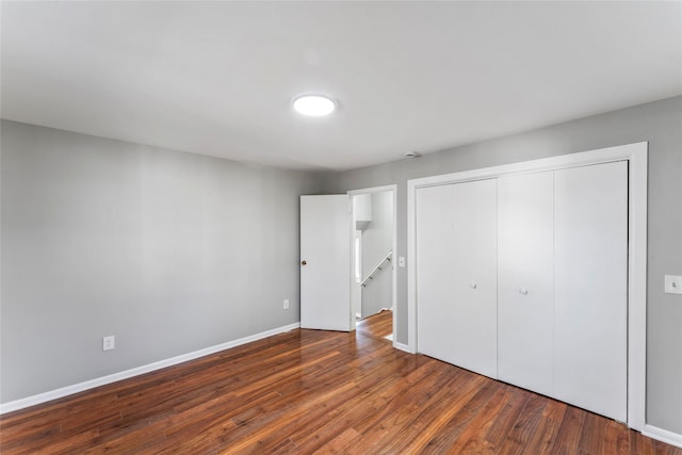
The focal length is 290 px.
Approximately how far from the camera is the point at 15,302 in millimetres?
2223

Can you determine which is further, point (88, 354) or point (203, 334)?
point (203, 334)

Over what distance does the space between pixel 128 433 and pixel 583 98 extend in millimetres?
3810

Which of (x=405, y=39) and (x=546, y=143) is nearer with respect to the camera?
(x=405, y=39)

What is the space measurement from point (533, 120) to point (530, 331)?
1.76 m

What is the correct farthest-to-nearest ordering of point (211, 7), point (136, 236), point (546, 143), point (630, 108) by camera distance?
point (136, 236)
point (546, 143)
point (630, 108)
point (211, 7)

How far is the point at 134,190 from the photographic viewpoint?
2.80 metres

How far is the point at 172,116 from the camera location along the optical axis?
2.16m

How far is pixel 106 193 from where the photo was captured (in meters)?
2.64

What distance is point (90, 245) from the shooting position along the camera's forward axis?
256cm

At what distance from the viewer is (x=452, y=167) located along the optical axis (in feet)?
9.75

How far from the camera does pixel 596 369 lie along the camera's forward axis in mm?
2141

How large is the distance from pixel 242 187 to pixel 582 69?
328cm

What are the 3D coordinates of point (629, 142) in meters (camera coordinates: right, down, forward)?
(2.01, -0.60, 2.00)

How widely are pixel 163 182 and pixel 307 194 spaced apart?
1898 mm

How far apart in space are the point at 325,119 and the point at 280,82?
61 cm

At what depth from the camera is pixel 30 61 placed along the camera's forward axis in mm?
1451

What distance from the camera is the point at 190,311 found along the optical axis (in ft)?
10.4

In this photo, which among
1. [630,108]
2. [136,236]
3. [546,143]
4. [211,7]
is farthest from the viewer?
[136,236]

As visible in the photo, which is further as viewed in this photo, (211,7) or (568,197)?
(568,197)

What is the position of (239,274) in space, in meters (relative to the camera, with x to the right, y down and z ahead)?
(-1.27, 0.58, 3.57)

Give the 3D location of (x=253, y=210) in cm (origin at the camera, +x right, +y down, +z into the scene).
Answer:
(-113, -22, 370)

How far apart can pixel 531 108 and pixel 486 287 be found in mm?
1595
